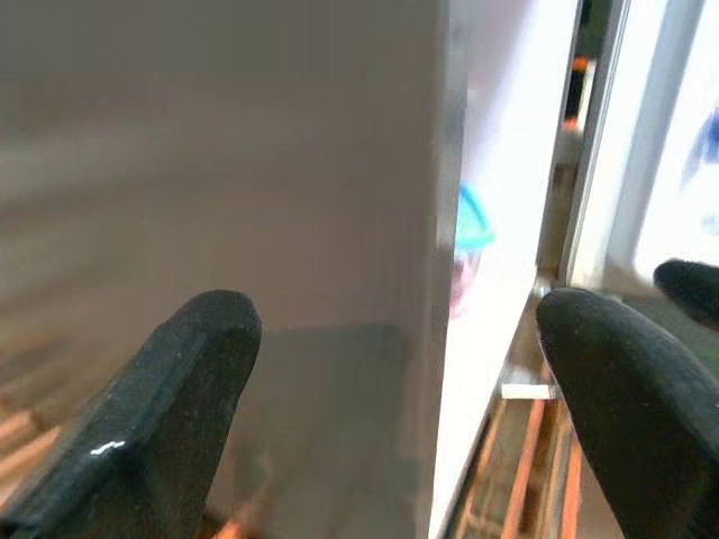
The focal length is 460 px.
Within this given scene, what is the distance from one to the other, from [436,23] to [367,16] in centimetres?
1.7

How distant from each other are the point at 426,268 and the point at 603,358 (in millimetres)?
59

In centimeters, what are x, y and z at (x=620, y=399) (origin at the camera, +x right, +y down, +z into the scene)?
(4.1, 2.1, 7.4)

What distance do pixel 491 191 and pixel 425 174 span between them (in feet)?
1.301

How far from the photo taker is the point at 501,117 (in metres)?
0.455

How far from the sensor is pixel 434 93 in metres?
0.108

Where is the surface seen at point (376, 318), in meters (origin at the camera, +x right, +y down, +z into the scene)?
(0.003, 0.015, 0.143)

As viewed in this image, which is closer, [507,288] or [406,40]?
[406,40]

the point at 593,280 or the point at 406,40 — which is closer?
the point at 406,40

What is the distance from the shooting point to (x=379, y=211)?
0.413 ft

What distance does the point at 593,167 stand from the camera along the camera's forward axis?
0.438m

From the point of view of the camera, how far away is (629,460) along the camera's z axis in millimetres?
72

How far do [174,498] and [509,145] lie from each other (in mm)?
463

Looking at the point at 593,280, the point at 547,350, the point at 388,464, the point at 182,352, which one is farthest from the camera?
the point at 593,280

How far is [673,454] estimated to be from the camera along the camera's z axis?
62 millimetres

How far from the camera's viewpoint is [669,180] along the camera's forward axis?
1.218 feet

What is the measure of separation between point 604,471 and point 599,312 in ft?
0.091

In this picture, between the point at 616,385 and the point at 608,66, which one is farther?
the point at 608,66

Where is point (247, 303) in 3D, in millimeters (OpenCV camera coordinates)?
(-24, 7, 94)

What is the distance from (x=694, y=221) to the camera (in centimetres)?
39.5

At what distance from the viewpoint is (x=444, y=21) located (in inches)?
3.96

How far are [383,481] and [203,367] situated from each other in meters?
0.131

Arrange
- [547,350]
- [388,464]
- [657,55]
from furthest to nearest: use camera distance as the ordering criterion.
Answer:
[657,55] > [388,464] > [547,350]
